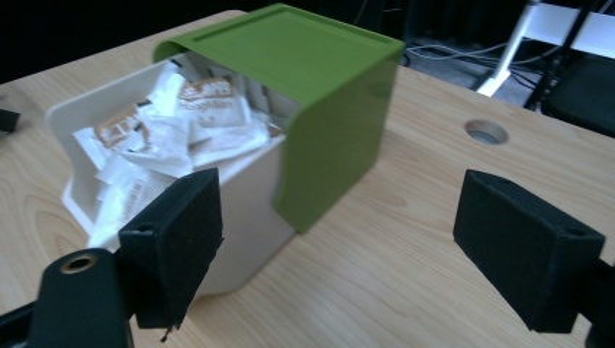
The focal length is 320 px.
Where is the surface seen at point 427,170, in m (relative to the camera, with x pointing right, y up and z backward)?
(0.125, 0.003, -0.327)

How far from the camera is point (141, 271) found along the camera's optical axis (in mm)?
64

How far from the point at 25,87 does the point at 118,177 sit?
372 millimetres

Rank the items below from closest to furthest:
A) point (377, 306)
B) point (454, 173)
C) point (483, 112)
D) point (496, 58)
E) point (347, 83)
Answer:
point (347, 83)
point (377, 306)
point (454, 173)
point (483, 112)
point (496, 58)

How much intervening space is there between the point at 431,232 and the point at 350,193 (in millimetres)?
80

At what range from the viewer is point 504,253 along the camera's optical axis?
0.255ft

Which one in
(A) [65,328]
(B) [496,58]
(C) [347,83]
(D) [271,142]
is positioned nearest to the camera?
(A) [65,328]

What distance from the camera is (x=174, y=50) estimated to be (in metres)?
0.24

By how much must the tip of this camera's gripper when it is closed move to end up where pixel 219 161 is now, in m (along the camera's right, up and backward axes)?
(-0.062, 0.014, -0.080)

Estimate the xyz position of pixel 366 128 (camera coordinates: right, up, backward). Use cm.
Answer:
(5.0, 3.8, -26.5)

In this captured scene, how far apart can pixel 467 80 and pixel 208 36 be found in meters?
1.83

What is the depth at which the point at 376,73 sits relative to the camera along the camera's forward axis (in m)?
0.23

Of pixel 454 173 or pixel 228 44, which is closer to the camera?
pixel 228 44

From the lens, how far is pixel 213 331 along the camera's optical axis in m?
0.21

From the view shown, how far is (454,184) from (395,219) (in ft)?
0.27

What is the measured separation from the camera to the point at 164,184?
0.21 meters

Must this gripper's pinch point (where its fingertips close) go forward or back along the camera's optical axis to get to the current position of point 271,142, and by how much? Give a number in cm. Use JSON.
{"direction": "forward", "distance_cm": 6.5}

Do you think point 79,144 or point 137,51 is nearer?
point 79,144

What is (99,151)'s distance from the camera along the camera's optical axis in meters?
0.22

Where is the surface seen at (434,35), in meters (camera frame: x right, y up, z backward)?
(0.829, 0.899, -2.040)

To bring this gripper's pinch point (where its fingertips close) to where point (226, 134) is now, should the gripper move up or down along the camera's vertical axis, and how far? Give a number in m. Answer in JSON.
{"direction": "up", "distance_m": 0.034}

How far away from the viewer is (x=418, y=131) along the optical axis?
37.5cm

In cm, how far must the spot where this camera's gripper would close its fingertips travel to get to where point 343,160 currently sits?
14.8

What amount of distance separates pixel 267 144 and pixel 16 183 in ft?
0.92

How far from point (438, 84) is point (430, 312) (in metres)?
0.34

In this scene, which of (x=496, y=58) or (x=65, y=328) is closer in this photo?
(x=65, y=328)

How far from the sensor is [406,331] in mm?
215
